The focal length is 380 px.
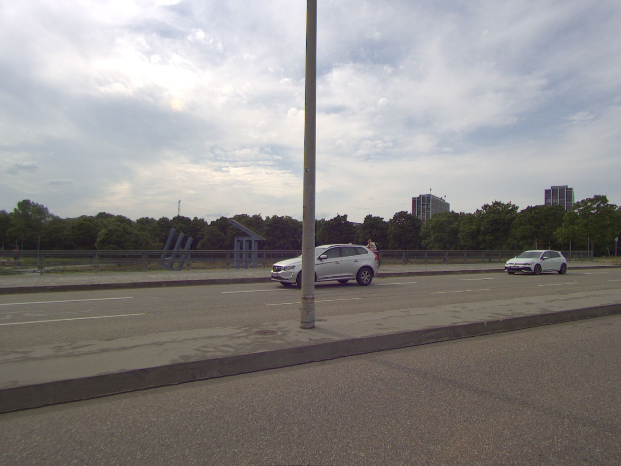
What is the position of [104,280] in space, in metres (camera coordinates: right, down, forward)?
(-7.75, 1.70, 14.10)

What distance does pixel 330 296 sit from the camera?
10.3 m

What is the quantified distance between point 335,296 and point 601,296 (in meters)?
6.01

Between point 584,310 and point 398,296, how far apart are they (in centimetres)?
401

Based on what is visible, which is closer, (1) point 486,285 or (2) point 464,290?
(2) point 464,290

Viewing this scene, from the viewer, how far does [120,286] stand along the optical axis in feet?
43.7

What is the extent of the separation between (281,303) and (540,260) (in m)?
20.6

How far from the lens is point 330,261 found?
14.9 m

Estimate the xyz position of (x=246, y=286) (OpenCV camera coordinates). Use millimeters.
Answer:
(-2263, 1814, 13391)

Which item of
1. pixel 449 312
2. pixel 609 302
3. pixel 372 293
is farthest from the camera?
pixel 372 293

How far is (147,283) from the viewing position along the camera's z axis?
1421 cm

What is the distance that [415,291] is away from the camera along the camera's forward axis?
38.8 feet

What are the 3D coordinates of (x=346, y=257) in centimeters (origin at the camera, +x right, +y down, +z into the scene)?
(141, 96, 1544)

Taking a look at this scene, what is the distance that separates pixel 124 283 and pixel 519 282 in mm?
15068

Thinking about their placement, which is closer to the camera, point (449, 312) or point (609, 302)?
point (449, 312)

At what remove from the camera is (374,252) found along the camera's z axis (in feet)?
53.2

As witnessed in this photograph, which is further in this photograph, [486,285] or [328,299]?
[486,285]

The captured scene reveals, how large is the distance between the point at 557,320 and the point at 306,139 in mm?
5405

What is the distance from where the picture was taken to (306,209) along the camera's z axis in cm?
547

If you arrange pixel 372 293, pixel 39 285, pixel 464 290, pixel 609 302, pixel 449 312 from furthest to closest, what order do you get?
pixel 39 285, pixel 464 290, pixel 372 293, pixel 609 302, pixel 449 312

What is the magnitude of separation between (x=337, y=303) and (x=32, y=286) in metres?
10.9

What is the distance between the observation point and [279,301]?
921cm

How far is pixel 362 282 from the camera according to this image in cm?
1521
